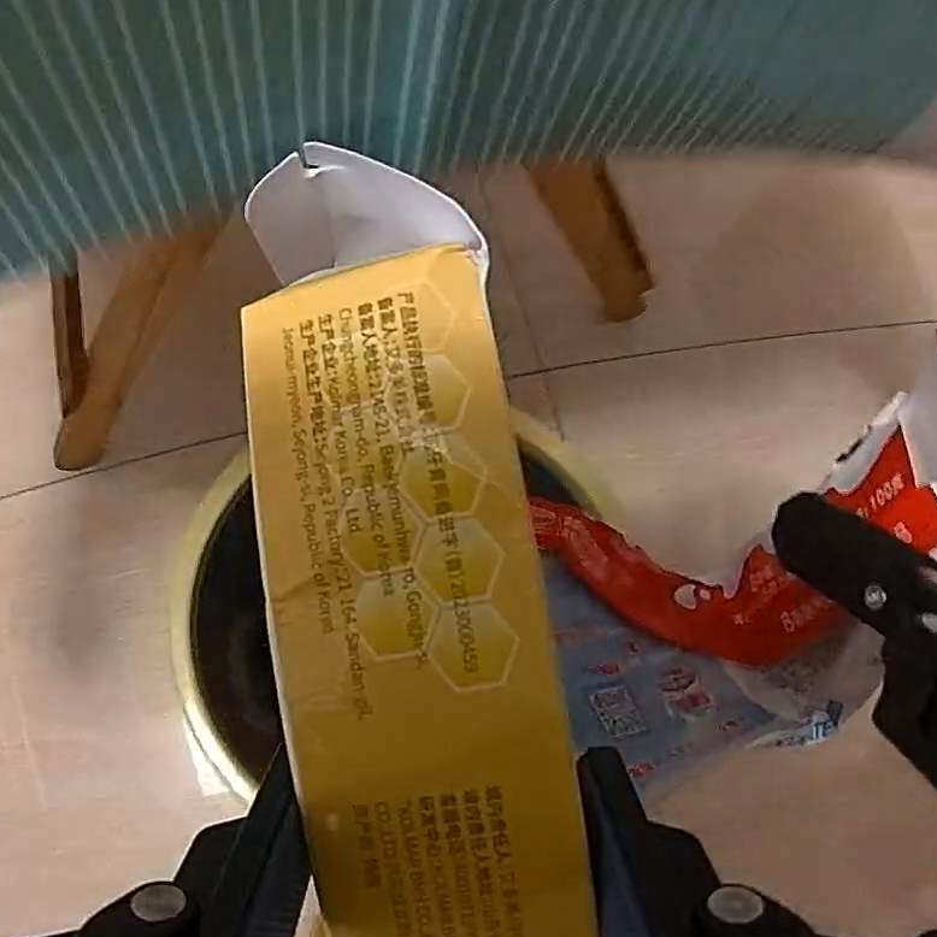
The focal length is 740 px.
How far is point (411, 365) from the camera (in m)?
0.11
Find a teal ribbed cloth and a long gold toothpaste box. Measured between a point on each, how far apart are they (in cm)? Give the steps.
Teal ribbed cloth: pixel (230, 24), depth ≈ 8.3 cm
Long gold toothpaste box: pixel (400, 578), depth ≈ 10.3 cm
Offset in the image plane ≈ 8.5 cm
Depth offset = 10.3 − 8.3 = 2.0 cm
Distance = √(offset in the image plane² + depth offset²) = √(8.5² + 2.0²) = 8.7 cm
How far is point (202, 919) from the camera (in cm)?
7.4
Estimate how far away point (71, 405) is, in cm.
58.2
